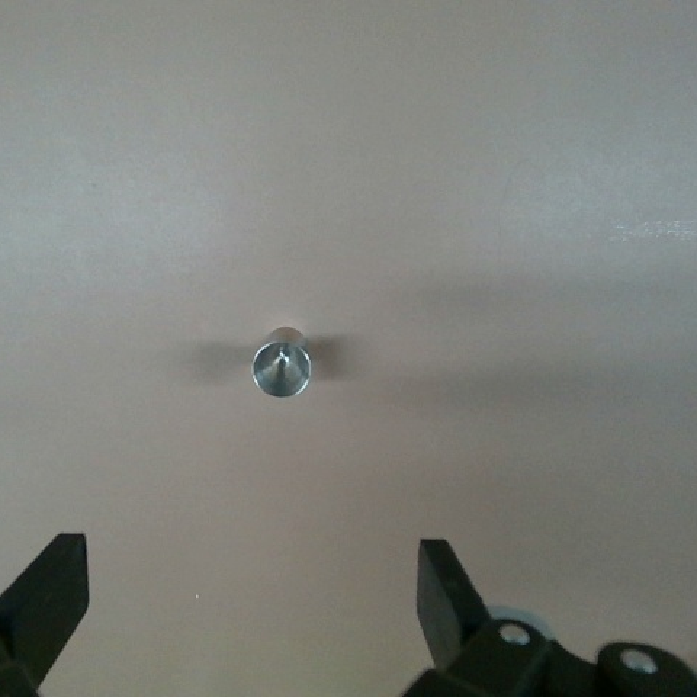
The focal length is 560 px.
Which direction and how far sideways to align the fingertips with the metal cup seen at (283,366) (m)?
right 0.005 metres

if the hand moves 0.2 metres straight ahead, does it still fall short of the metal cup seen at (283,366)
yes

Per the end effector's camera, does it need to go up or down to point at the metal cup seen at (283,366)?
up

